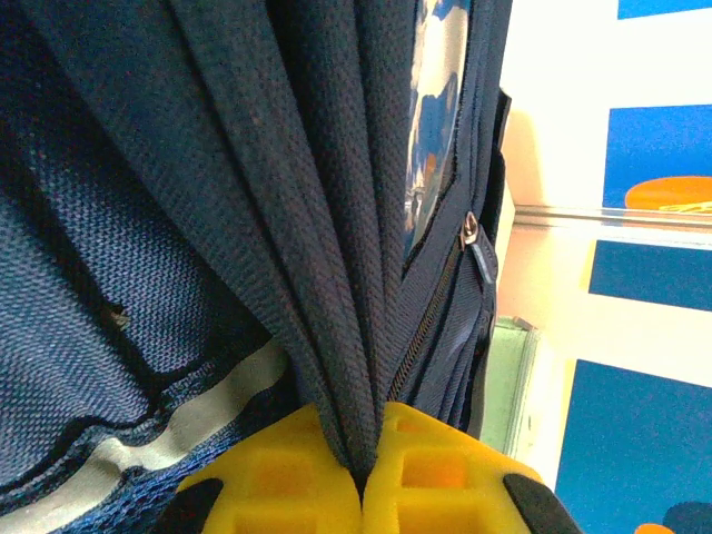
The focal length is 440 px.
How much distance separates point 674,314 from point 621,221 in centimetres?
16.5

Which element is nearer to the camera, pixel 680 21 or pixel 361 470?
pixel 361 470

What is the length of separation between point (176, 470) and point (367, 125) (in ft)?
0.248

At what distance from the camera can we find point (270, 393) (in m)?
0.101

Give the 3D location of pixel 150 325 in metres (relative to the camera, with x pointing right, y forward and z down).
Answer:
(-0.037, 0.078, 0.011)

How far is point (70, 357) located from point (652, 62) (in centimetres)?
55.7

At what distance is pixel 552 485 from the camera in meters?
0.655

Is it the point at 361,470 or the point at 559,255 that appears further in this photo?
the point at 559,255

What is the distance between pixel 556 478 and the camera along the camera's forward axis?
0.655 m

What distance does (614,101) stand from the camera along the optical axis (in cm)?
50.4

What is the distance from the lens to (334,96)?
61mm

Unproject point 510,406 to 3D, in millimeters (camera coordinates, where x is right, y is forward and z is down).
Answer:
(169, 479, 154)

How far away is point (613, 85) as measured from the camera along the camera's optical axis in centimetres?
48.2

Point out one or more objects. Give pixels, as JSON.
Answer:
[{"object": "zipper", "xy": [439, 302]}]

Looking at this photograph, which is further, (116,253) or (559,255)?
(559,255)

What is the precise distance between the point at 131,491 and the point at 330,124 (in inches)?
2.98

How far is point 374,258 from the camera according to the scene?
6.9 cm

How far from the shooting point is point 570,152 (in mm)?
614
